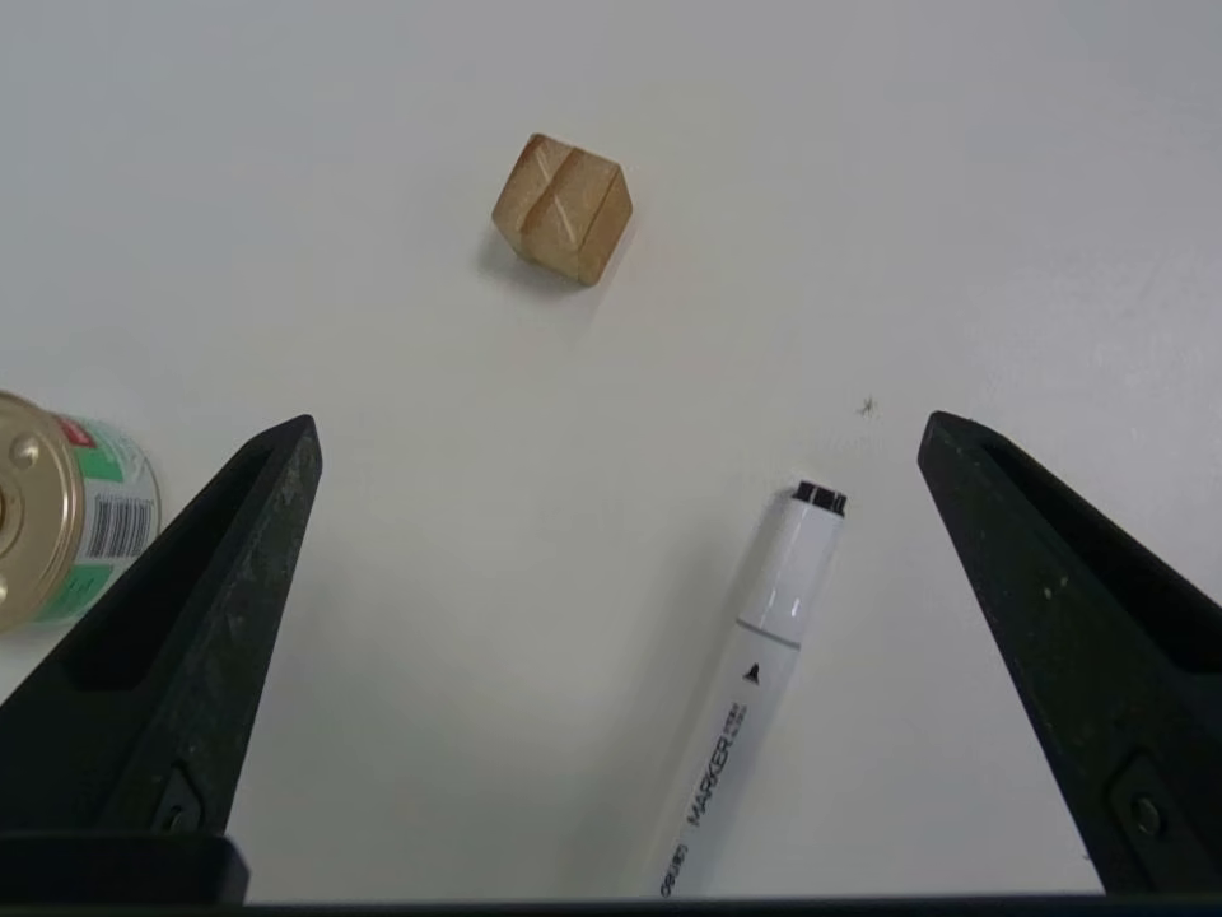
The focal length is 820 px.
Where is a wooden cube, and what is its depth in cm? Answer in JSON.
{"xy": [560, 214], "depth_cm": 20.2}
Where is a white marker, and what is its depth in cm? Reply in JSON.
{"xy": [764, 645], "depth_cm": 18.7}
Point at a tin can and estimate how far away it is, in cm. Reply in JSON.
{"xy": [12, 513], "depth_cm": 21.6}
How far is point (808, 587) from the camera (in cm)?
18.9
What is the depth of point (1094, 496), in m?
0.190
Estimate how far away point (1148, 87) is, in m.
0.199
